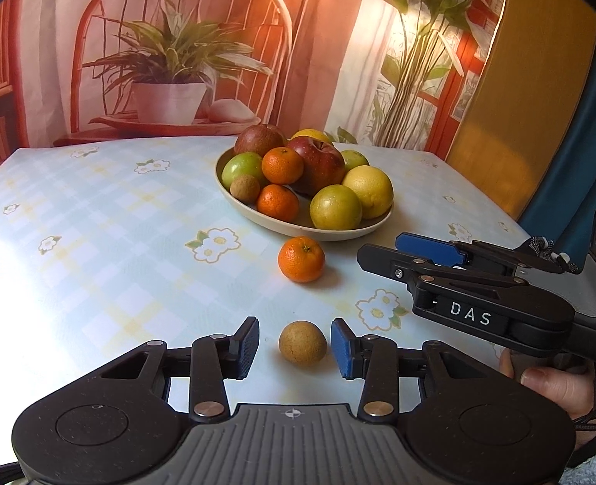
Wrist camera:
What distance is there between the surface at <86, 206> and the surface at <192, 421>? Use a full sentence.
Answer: The 3D distance between the surface at <86, 206> and the surface at <192, 421> comes to 277mm.
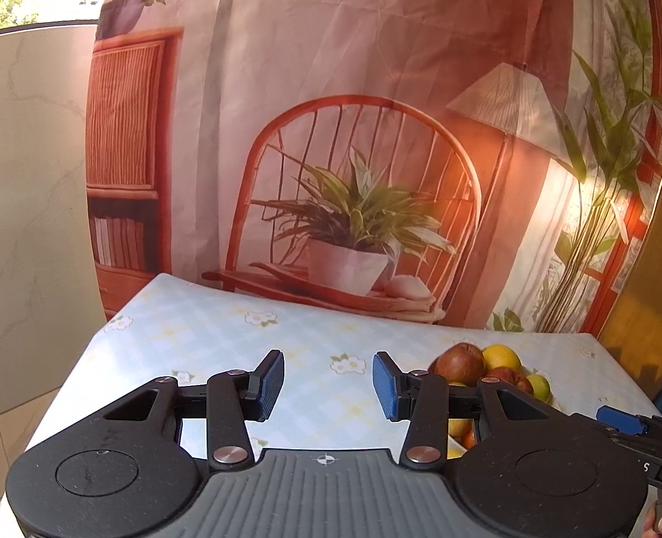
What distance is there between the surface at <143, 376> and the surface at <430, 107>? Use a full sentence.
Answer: The 3D distance between the surface at <143, 376> and the surface at <430, 107> comes to 526mm.
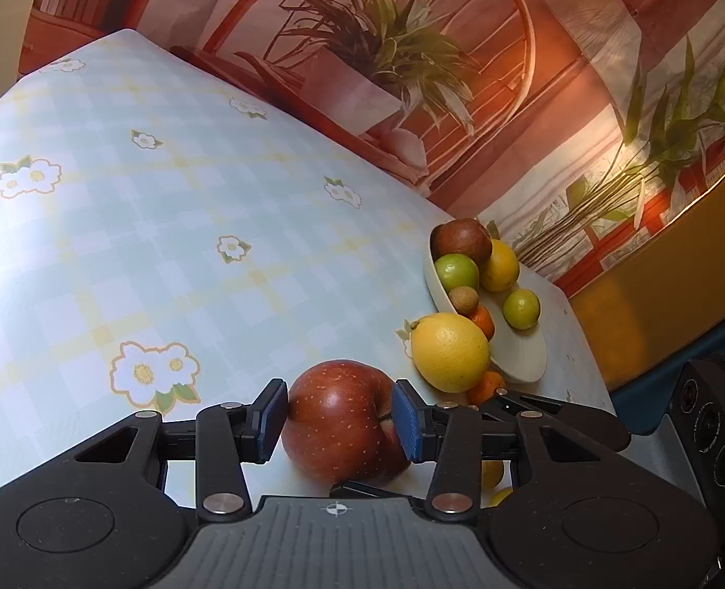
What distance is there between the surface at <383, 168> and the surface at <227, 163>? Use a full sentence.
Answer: The 3D distance between the surface at <383, 168> and the surface at <227, 163> comes to 344mm.
